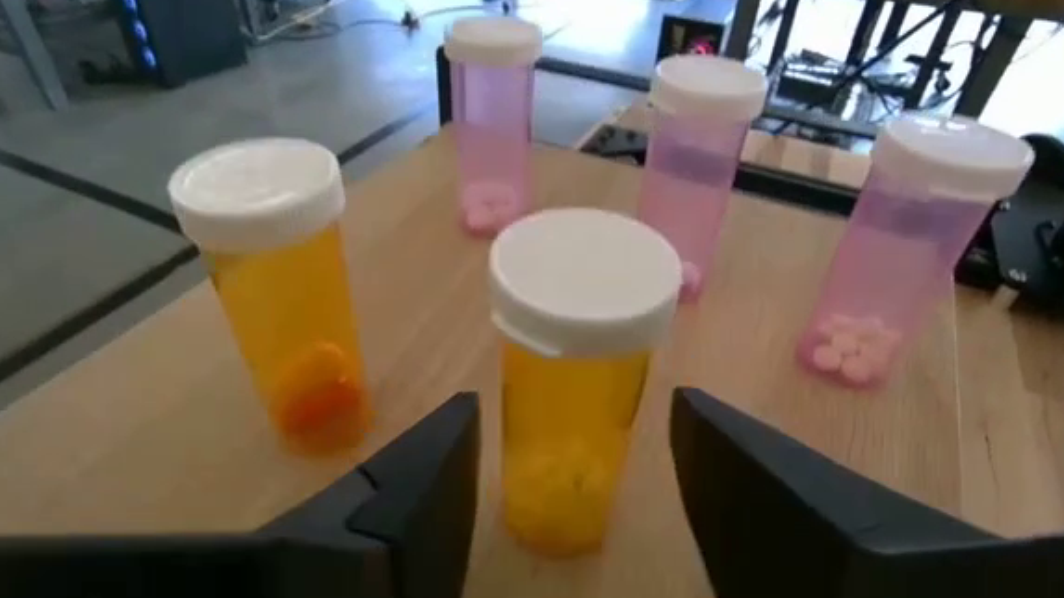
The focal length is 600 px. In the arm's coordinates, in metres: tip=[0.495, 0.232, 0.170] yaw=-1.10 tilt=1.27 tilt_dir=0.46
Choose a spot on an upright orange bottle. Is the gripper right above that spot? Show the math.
Upright orange bottle: at (578, 374)
Spot straight below the gripper: (574, 417)
Offset right in the image ≈ -0.002 m
Offset up in the image ≈ -0.018 m (measured parallel to the ground, though from here the point appears above the landing spot)
Image right, in the arm's axes = (cos(yaw), sin(yaw)) = (cos(-1.10), sin(-1.10)) = (0.454, -0.891)
Image up, in the arm's axes = (-sin(yaw), cos(yaw)) = (0.891, 0.454)
Move = offset right × image right + offset up × image up = -0.002 × (0.454, -0.891) + (-0.018) × (0.891, 0.454) = (-0.017, -0.006) m
Goal = tip + move = (0.495, 0.232) + (-0.017, -0.006) = (0.478, 0.226) m
Distance to move = √((-0.017)² + (-0.006)²) = 0.018 m
Lined up (within 0.02 m)? 0.018 < 0.02, so yes
